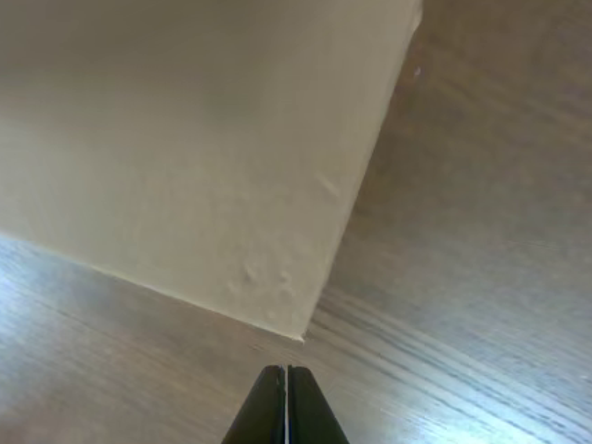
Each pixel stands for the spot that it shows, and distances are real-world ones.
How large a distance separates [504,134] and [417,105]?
0.05m

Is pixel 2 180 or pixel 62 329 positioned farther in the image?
pixel 62 329

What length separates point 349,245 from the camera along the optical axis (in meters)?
0.27

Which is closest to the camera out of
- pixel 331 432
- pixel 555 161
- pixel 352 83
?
pixel 331 432

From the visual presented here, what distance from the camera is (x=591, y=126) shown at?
9.37 inches

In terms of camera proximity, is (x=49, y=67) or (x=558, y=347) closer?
(x=49, y=67)

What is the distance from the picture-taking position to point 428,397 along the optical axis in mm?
282

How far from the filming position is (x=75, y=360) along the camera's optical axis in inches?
12.61

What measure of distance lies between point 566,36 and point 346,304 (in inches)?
7.41

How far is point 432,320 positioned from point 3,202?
230mm

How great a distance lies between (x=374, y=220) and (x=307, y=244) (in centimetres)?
12.7

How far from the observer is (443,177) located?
0.26m

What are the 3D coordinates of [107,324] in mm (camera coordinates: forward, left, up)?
(310, 132, -71)

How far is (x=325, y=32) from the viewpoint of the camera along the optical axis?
0.474 ft

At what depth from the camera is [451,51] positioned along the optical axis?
0.24 meters

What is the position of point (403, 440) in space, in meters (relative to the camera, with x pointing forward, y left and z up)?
(0.291, -0.070, -0.142)

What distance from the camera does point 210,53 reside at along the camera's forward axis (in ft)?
0.49

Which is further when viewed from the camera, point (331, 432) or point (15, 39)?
point (15, 39)

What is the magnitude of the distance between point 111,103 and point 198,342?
19.0 cm

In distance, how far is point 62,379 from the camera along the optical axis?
0.33 metres

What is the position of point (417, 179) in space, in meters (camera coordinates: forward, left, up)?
(0.258, -0.069, 0.024)

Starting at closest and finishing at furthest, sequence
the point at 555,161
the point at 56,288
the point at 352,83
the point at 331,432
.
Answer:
the point at 331,432 → the point at 352,83 → the point at 555,161 → the point at 56,288

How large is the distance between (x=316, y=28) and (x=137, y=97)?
0.07 meters
